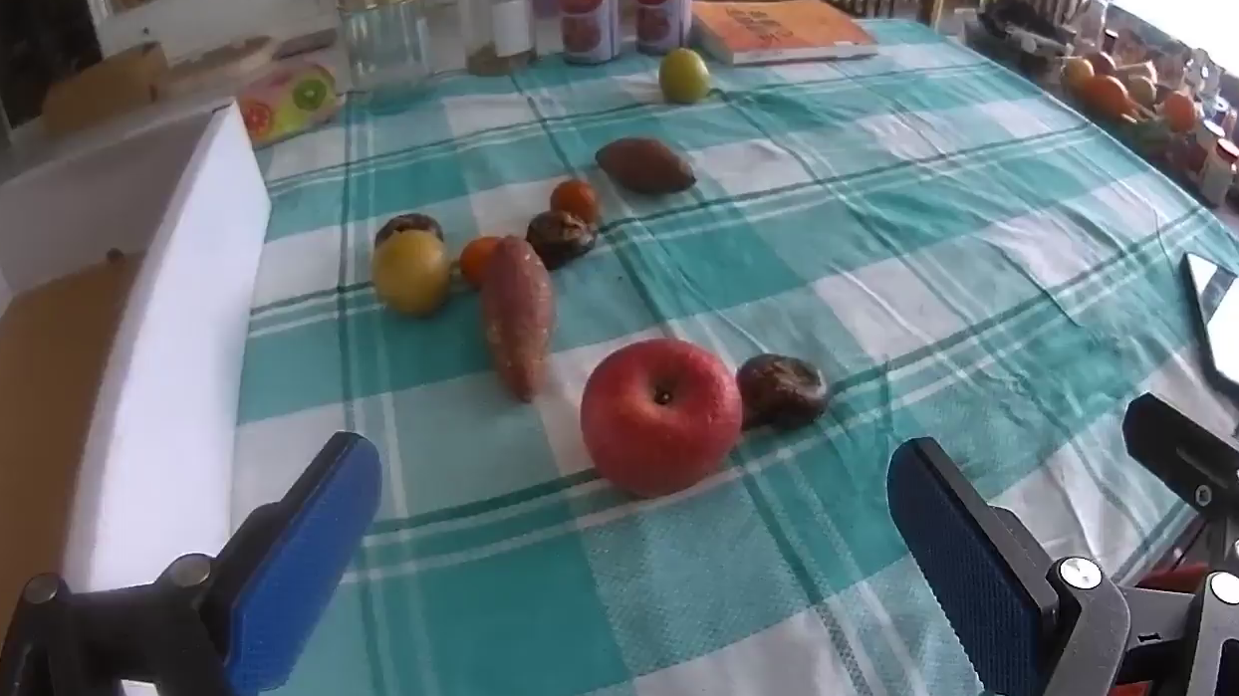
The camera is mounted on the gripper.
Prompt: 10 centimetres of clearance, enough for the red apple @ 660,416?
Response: Yes

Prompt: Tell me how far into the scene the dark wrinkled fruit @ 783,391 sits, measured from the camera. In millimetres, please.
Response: Estimated at 275 millimetres.

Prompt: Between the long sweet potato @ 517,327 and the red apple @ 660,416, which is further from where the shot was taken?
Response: The more distant is the long sweet potato.

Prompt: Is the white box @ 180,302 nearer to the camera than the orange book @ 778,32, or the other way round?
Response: Should be the white box.

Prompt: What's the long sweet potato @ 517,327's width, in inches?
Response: About 1.5 inches across.

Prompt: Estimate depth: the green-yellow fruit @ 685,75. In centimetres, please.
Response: It's 55.1 centimetres away.

